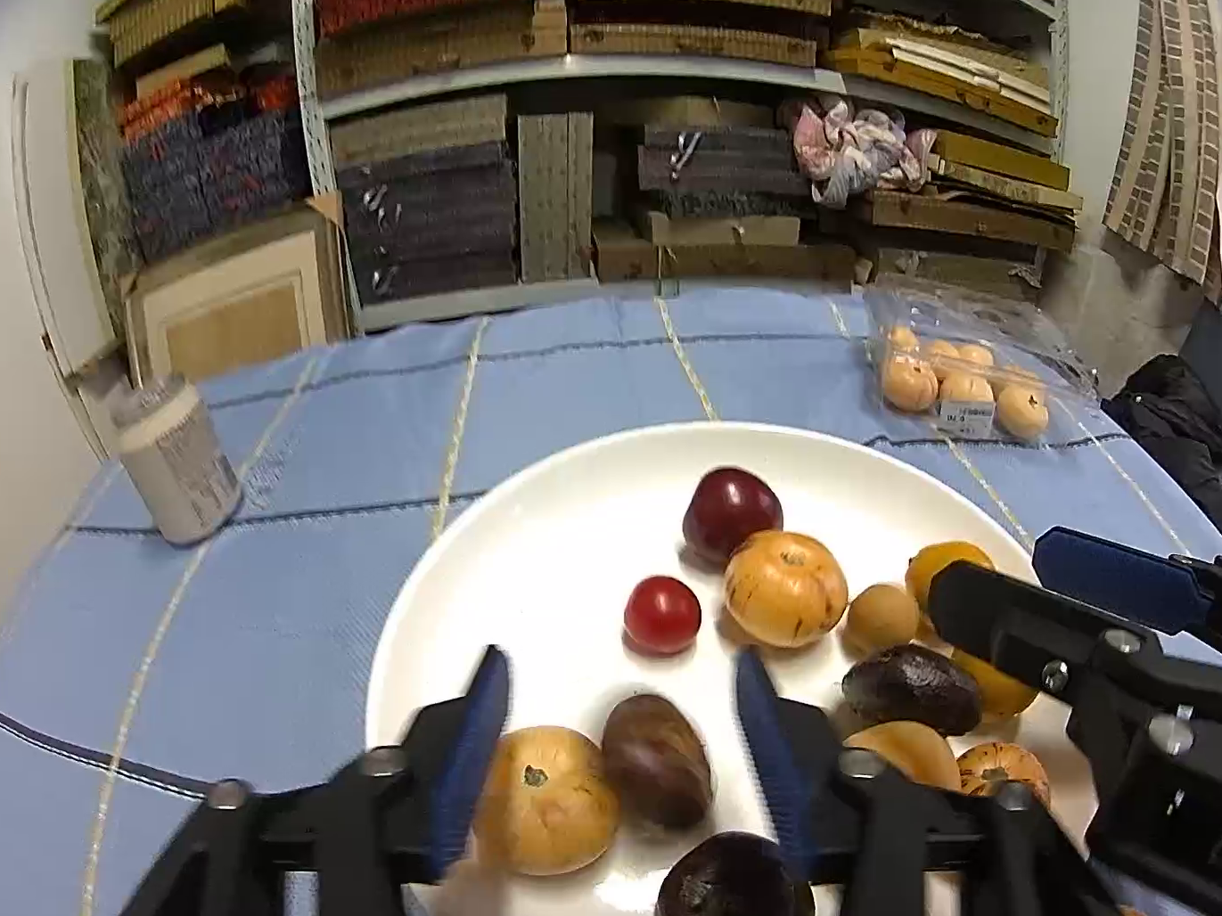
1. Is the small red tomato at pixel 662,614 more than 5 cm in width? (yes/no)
no
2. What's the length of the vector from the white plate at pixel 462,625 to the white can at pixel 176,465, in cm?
20.5 cm
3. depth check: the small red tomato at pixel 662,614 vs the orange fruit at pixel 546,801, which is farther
the small red tomato
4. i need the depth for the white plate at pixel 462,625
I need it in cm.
19.1 cm
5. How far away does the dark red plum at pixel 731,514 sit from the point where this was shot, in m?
0.208 m
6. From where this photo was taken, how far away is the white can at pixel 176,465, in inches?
9.0 in
